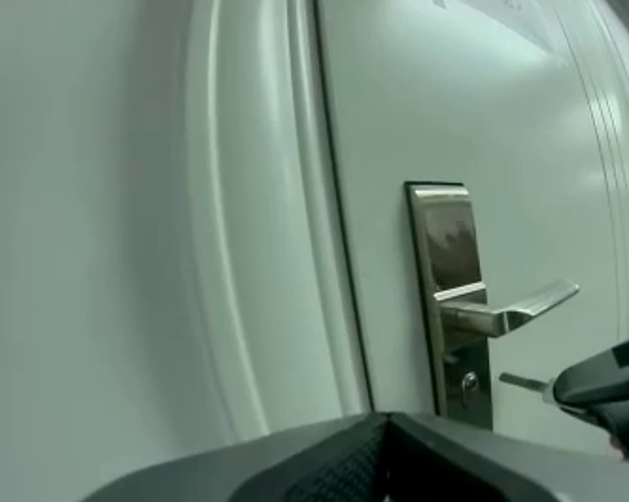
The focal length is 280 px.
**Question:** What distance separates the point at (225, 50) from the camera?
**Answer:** ~18.9 cm

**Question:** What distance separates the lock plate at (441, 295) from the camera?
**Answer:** ~22.0 cm

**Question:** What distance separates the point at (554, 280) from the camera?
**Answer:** ~28.3 cm

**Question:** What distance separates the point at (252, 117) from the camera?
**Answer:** ~19.5 cm

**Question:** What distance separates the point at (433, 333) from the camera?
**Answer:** ~21.9 cm

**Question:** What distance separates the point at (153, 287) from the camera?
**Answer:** ~18.1 cm

